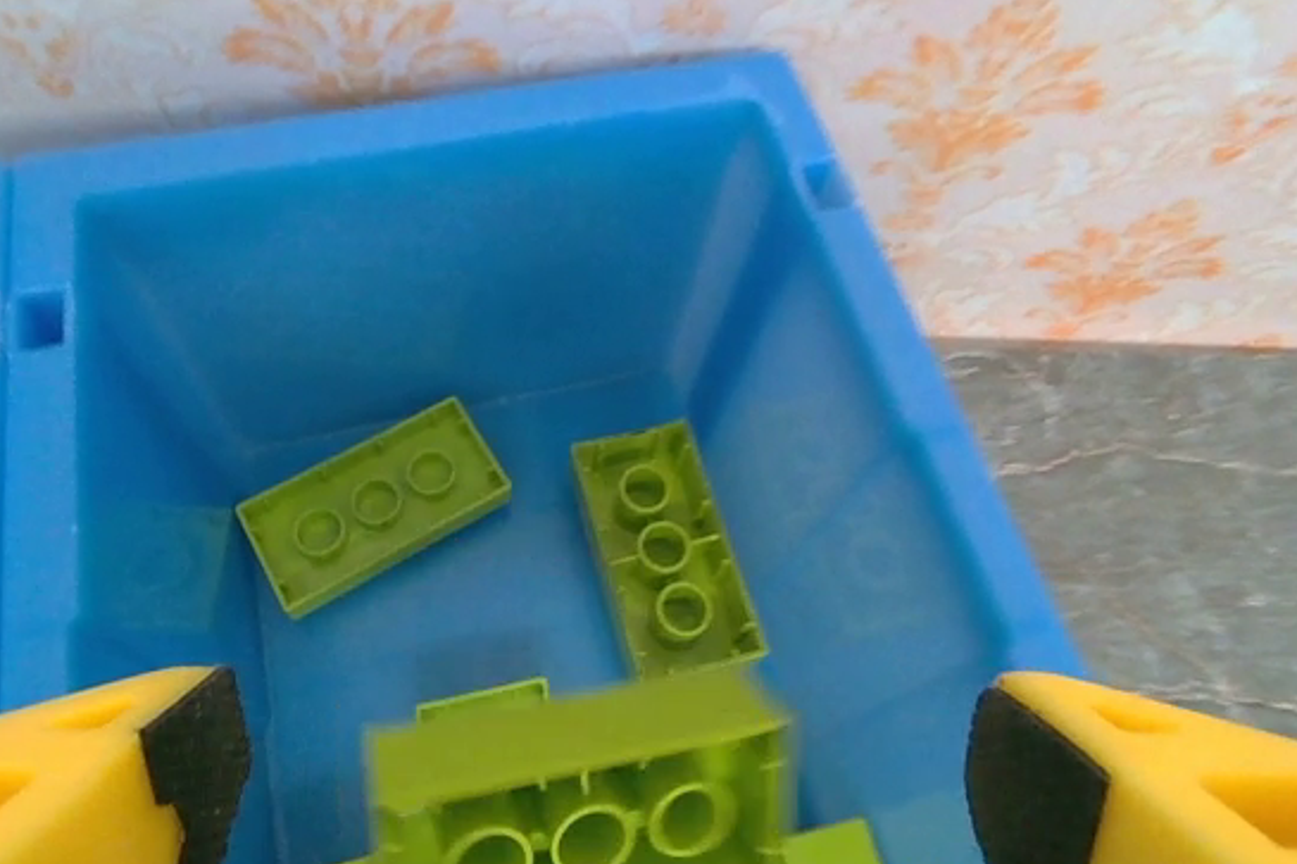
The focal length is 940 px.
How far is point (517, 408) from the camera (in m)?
0.265
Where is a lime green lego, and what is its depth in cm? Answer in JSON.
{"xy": [377, 503], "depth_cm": 24.4}
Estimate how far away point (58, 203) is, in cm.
16.5
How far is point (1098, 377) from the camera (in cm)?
29.9
